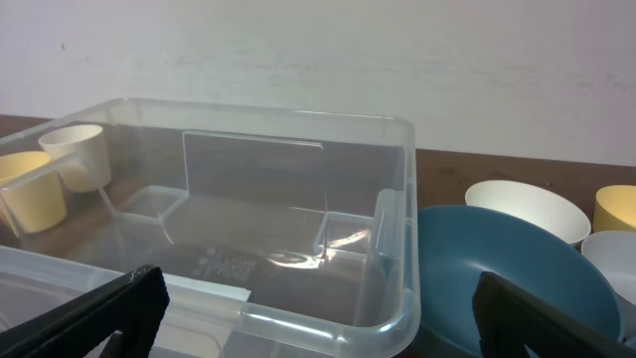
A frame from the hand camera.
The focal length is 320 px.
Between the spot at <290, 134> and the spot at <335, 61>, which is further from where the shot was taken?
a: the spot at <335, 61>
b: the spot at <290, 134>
a
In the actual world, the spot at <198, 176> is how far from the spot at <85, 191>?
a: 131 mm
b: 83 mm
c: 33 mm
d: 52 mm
a
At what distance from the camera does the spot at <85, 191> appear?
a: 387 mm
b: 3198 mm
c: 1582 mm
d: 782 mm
a
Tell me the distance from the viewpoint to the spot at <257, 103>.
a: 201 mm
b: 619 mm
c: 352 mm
b
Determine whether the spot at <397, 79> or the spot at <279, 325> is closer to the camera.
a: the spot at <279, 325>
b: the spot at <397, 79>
a
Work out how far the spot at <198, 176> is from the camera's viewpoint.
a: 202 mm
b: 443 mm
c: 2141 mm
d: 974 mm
b
